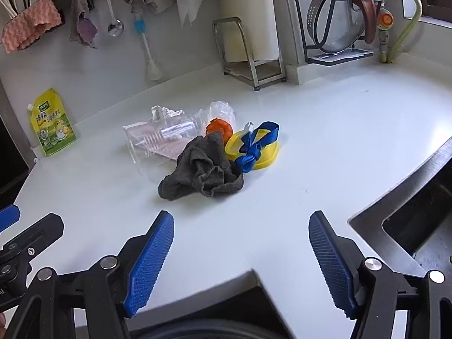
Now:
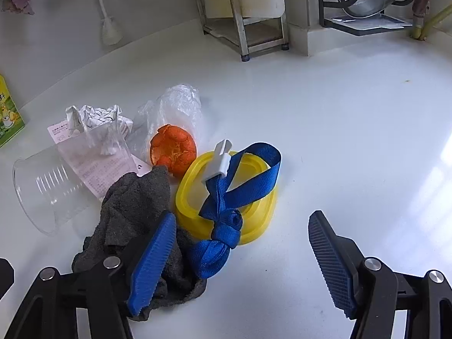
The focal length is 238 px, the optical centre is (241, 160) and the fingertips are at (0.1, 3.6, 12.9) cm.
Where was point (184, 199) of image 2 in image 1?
[229, 148]
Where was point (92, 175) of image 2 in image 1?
[165, 149]
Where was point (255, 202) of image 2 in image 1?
[267, 146]
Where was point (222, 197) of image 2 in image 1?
[251, 142]
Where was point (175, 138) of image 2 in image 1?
[221, 124]
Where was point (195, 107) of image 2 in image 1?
[231, 111]
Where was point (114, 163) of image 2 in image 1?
[180, 143]
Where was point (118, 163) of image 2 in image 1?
[182, 143]
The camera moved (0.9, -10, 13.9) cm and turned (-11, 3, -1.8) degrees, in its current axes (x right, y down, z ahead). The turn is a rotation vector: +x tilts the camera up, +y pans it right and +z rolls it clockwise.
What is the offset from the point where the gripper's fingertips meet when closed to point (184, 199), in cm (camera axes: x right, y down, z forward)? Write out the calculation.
In image 1: (229, 148)
Lens distortion: small
With the camera's turn undone = (229, 148) rotated by (11, -3, 1.8) degrees = (217, 100)
Parallax in y = 100 - 199 = -99 px
Pixels from centre = 100 - 160 = -60 px
Depth = (focal length × move down - pixels from centre × move ahead) / parallax = (238 × (-10) - (-60) × 13.9) / (-99) = (-2380 - (-834)) / (-99) = -1546 / (-99) = 15.6 cm
Right of the camera ≈ -3.9 cm
Down from the camera ≈ 2.7 cm
From the fingertips = (right, down, depth) - fingertips = (-3.9, 2.7, 15.6) - (0.1, 3.6, 12.9) = (-4.0, -0.9, 2.7) cm
If I closed now, would that point be between the fingertips? no
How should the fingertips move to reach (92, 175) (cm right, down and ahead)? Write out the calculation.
In image 1: (165, 149)
Lens distortion: large, but it has little effect on this depth
With the camera's turn undone = (165, 149) rotated by (11, -3, 1.8) degrees = (150, 99)
Parallax in y = 99 - 175 = -76 px
Pixels from centre = 99 - 160 = -61 px
Depth = (focal length × move down - pixels from centre × move ahead) / parallax = (238 × (-10) - (-61) × 13.9) / (-76) = (-2380 - (-847.9)) / (-76) = -1532.1 / (-76) = 20.2 cm
Right of the camera ≈ -14.7 cm
Down from the camera ≈ 1.5 cm
From the fingertips = (right, down, depth) - fingertips = (-14.7, 1.5, 20.2) - (0.1, 3.6, 12.9) = (-14.8, -2.1, 7.3) cm
If I closed now, would that point be between the fingertips? no
